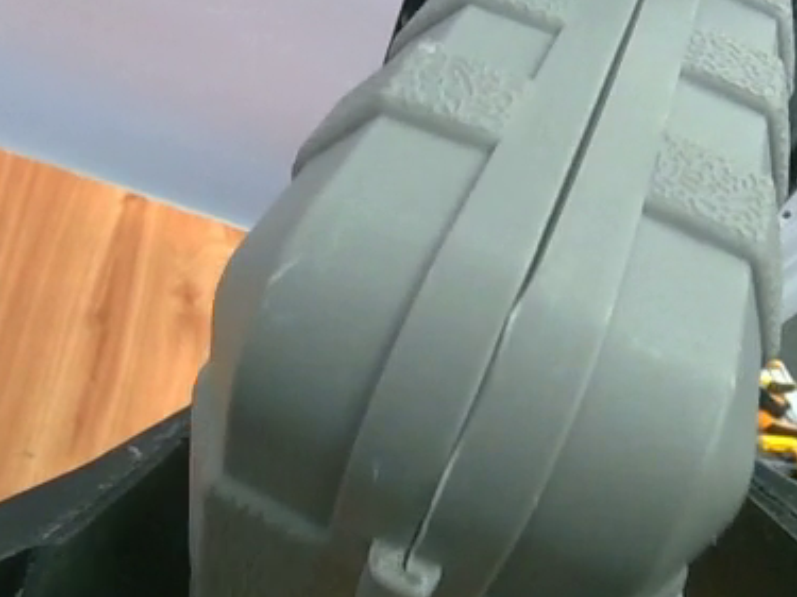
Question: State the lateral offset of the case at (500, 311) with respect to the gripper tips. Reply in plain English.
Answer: The side offset from the fingertips to the case at (500, 311) works out to 0.5 centimeters right.

